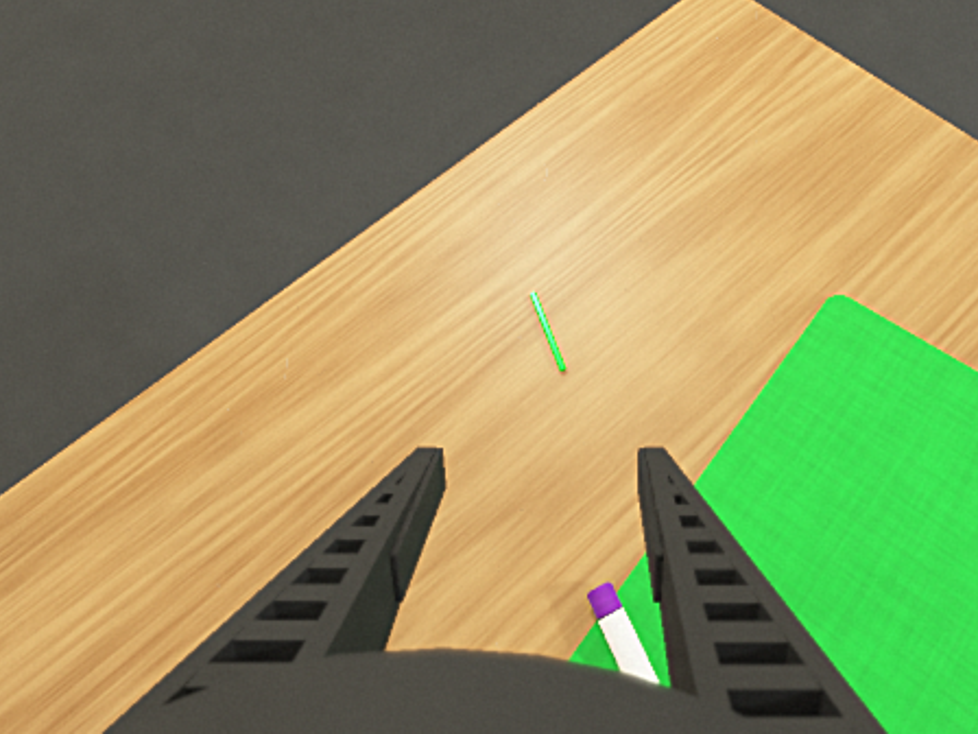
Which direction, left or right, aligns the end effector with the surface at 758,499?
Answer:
right
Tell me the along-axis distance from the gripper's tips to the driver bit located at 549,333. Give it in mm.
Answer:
164
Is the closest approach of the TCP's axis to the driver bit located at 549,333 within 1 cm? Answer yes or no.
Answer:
no
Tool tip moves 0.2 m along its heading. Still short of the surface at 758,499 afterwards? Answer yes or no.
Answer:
no
